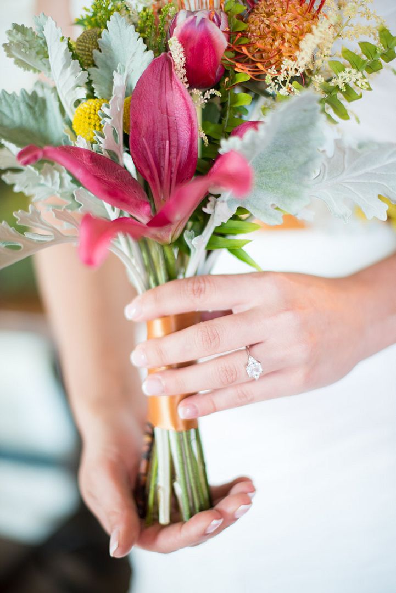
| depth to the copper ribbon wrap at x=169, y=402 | 0.374 meters |
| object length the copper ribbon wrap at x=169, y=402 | 0.065 meters |
